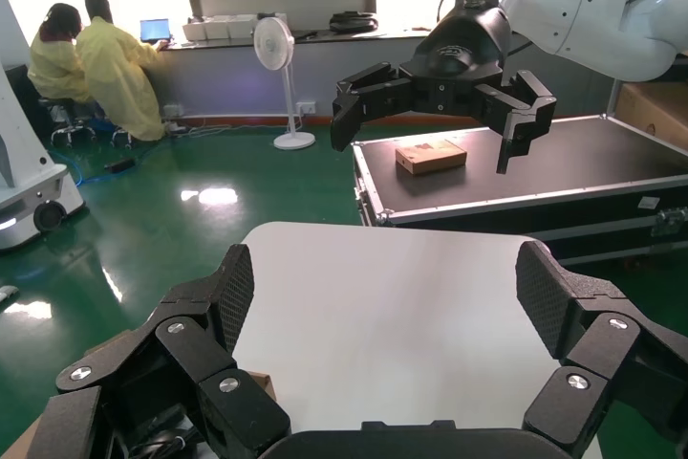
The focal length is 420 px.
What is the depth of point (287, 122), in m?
3.913
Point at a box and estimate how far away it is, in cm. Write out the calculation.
Position in the image: (428, 157)
Edges: (398, 162), (466, 151)
Apparent size = √((466 - 398)² + (162 - 151)²) = 69 px
True size ≈ 28.9 cm
Depth = focal length · true size / apparent size = 420 · 28.9 / 69 = 175.9 cm
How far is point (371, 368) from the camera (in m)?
0.560
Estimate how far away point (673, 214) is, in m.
1.653
